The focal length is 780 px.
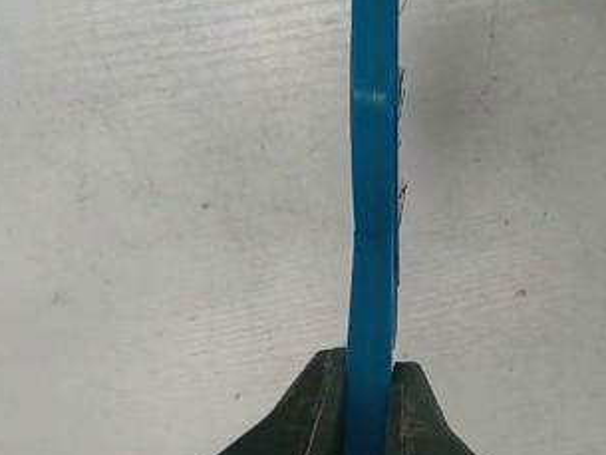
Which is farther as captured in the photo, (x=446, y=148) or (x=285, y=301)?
(x=285, y=301)

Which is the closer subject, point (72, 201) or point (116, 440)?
point (72, 201)

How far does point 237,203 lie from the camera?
11.96 inches

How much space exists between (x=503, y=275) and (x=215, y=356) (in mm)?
120

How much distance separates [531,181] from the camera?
0.286 metres

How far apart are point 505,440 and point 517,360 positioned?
0.118 feet

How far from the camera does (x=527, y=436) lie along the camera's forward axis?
1.021 feet

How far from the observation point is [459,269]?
11.74 inches

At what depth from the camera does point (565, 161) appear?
11.14 inches

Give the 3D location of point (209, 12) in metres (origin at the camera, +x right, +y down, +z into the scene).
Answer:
(-0.032, -0.075, 0.288)

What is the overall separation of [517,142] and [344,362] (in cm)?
17.5

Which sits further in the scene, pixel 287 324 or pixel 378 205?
pixel 287 324

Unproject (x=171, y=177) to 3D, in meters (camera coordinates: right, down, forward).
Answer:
(-0.049, -0.018, 0.305)

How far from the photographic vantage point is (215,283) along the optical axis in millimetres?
313

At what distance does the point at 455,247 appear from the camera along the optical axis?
0.972ft

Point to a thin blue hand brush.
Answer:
(374,195)

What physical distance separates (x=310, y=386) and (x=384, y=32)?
0.058m

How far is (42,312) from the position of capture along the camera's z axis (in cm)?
32.6
